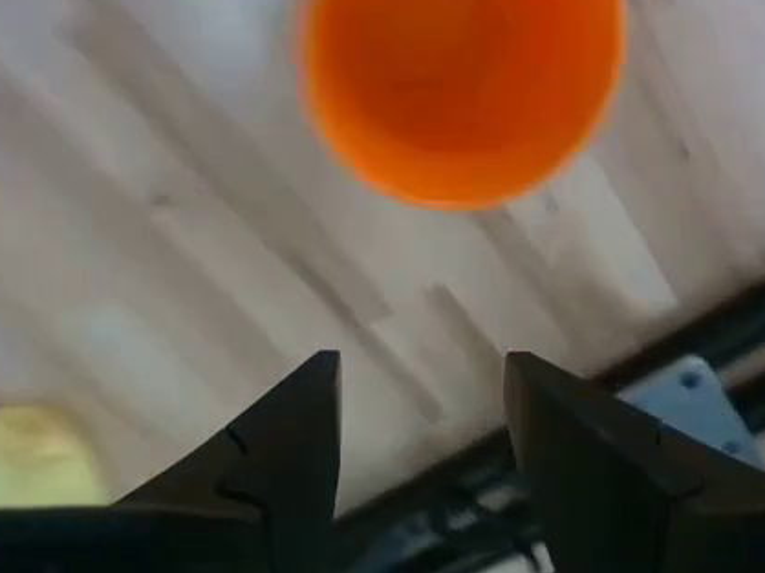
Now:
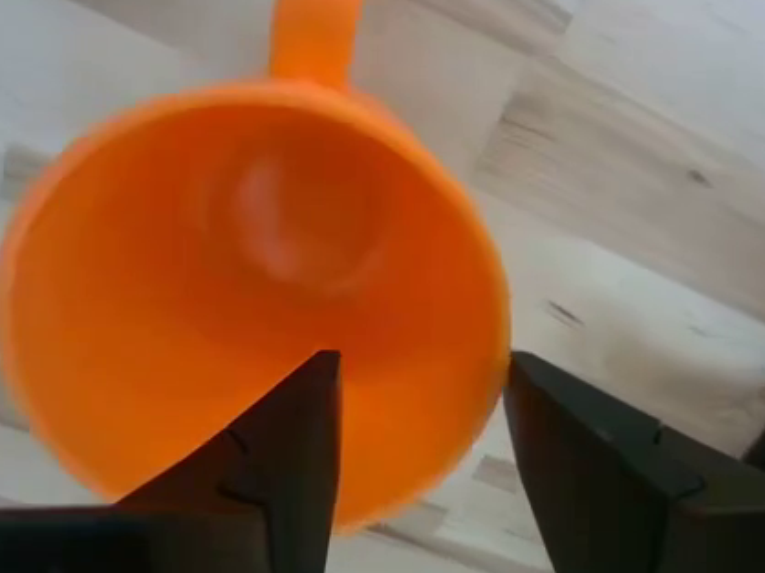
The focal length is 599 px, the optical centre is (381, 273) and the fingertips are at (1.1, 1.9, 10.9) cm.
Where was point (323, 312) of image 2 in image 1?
[408, 98]
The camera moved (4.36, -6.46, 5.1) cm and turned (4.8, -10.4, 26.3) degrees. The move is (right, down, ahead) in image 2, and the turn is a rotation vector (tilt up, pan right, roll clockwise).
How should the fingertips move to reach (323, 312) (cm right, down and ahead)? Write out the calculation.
Same point in image 1: (408, 98)
Lens distortion: small
With the camera's turn undone = (408, 98) rotated by (-4.8, 10.4, -26.3) degrees = (444, 130)
Disparity in y = 130 - 312 = -182 px
Pixels from centre = 130 - 273 = -143 px
Depth = (focal length * move down - pixels from centre * move ahead) / disparity = (599 * (-6.46) - (-143) * 5.1) / (-182) = (-3869.54 - (-729.3)) / (-182) = -3140.24 / (-182) = 17.3 cm
Right of the camera = (x - centre x) * depth / focal length = (323 - 381) * 17.3 / 599 = -1.7 cm
Down from the camera = (y - centre y) * depth / focal length = (312 - 273) * 17.3 / 599 = 1.1 cm
From the fingertips = (right, down, depth) - fingertips = (-1.7, 1.1, 17.3) - (1.1, 1.9, 10.9) = (-2.8, -0.8, 6.4) cm
Between the fingers? no
